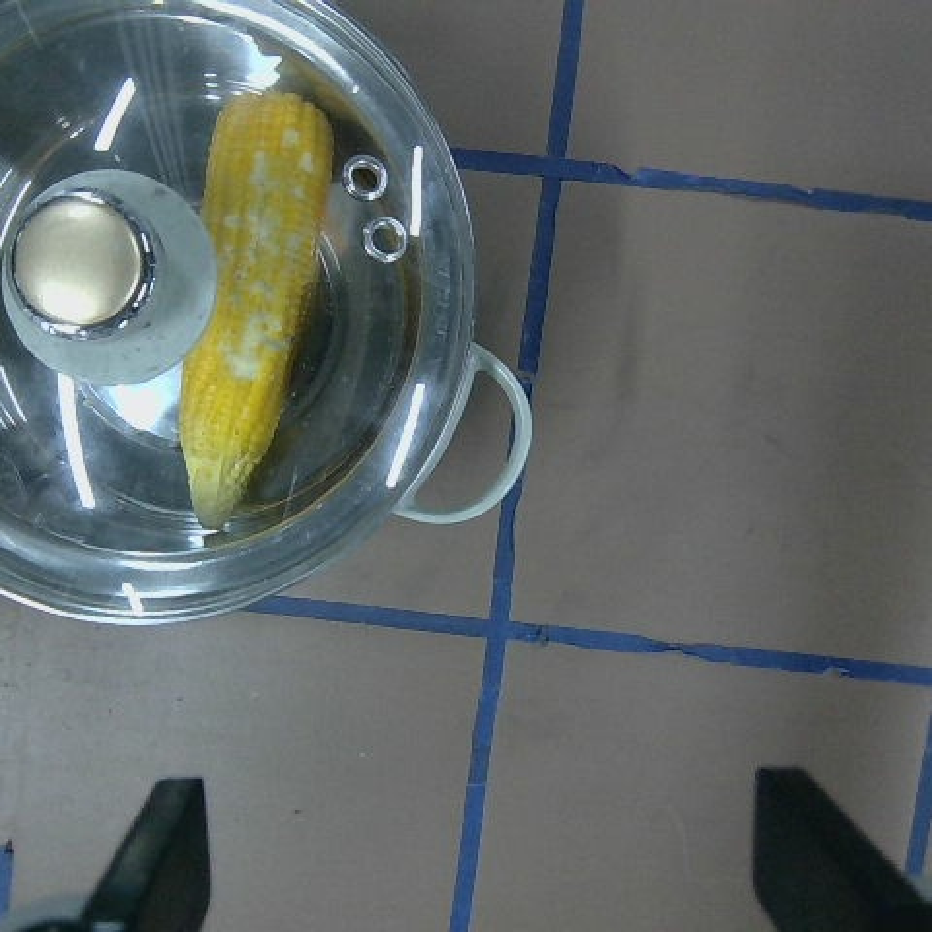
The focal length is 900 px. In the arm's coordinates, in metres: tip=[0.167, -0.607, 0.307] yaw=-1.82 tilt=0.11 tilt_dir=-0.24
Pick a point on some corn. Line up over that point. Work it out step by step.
Corn: at (268, 173)
Spot straight below the gripper: (435, 576)
Offset right in the picture ≈ -0.066 m
Offset up in the picture ≈ 0.176 m
Picture right, in the arm's axes = (cos(yaw), sin(yaw)) = (cos(-1.82), sin(-1.82)) = (-0.247, -0.969)
Picture up, in the arm's axes = (-sin(yaw), cos(yaw)) = (0.969, -0.247)
Move = offset right × picture right + offset up × picture up = -0.066 × (-0.247, -0.969) + 0.176 × (0.969, -0.247) = (0.187, 0.020) m
New position = tip + move = (0.167, -0.607) + (0.187, 0.020) = (0.354, -0.587) m
Length of the move = √(0.187² + 0.020²) = 0.188 m
Lined up already (within 0.02 m)? 0.188 ≥ 0.02, so no
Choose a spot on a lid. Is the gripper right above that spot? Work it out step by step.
Lid: at (12, 270)
Spot straight below the gripper: (435, 576)
Offset right in the picture ≈ -0.130 m
Offset up in the picture ≈ 0.120 m
Picture right, in the arm's axes = (cos(yaw), sin(yaw)) = (cos(-1.82), sin(-1.82)) = (-0.247, -0.969)
Picture up, in the arm's axes = (-sin(yaw), cos(yaw)) = (0.969, -0.247)
Move = offset right × picture right + offset up × picture up = -0.130 × (-0.247, -0.969) + 0.120 × (0.969, -0.247) = (0.148, 0.096) m
New position = tip + move = (0.167, -0.607) + (0.148, 0.096) = (0.315, -0.511) m
Length of the move = √(0.148² + 0.096²) = 0.176 m
Lined up (within 0.02 m)? 0.176 ≥ 0.02, so no
